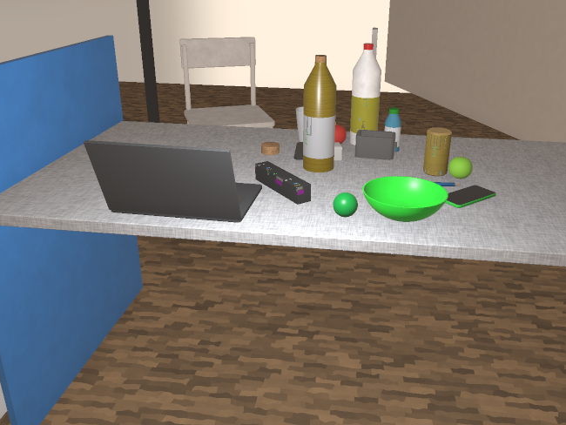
the can near (437, 151) z distance from camera - 148 cm
the phone near (468, 196) z distance from camera - 136 cm
the bowl near (404, 197) z distance from camera - 134 cm
